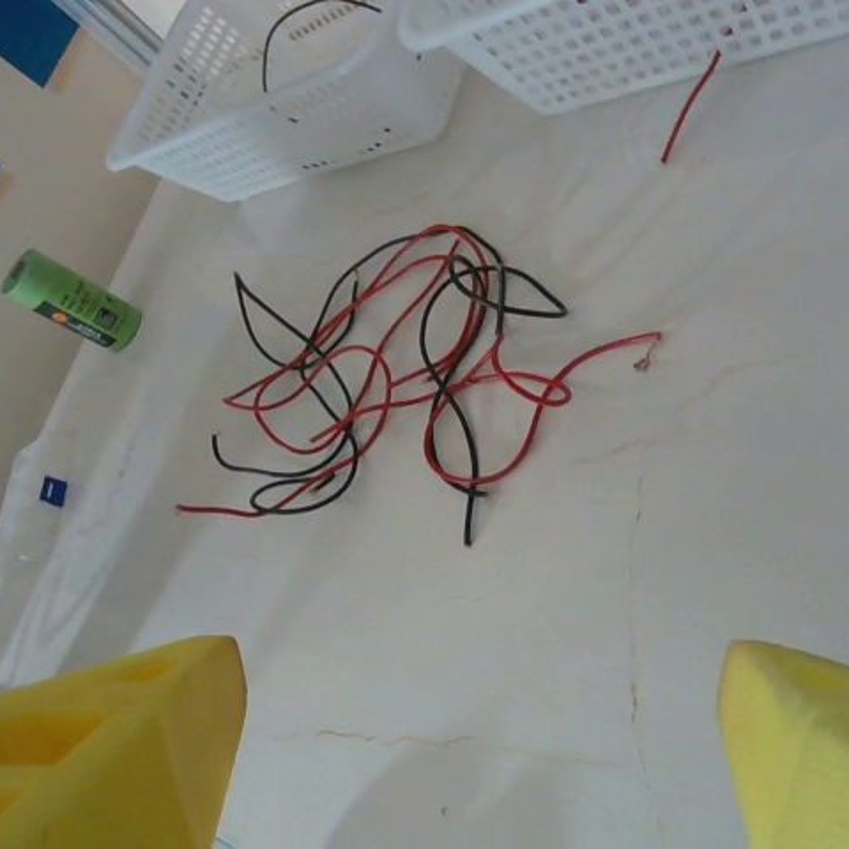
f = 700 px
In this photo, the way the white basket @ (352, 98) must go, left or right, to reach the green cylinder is left.
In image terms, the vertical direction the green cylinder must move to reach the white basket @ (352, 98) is up.
